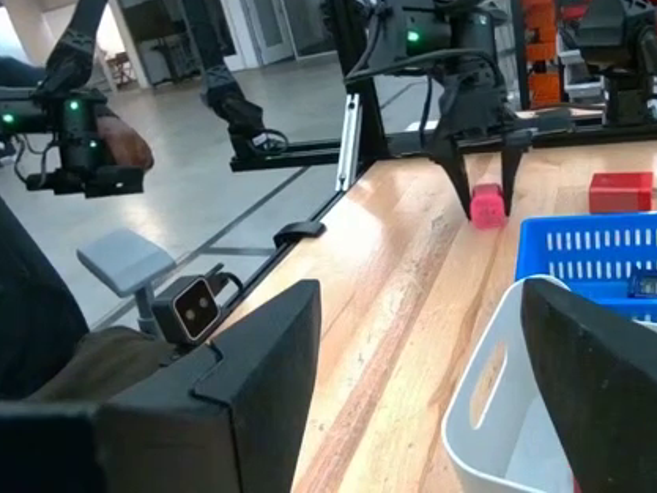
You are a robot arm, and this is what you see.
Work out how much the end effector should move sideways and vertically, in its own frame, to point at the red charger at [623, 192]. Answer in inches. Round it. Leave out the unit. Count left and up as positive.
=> -9, -4
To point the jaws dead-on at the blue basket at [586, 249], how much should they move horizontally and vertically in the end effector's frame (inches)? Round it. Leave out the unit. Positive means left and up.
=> -6, -4
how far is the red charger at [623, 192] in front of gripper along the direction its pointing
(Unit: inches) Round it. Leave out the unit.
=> 14
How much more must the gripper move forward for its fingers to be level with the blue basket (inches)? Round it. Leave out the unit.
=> 10
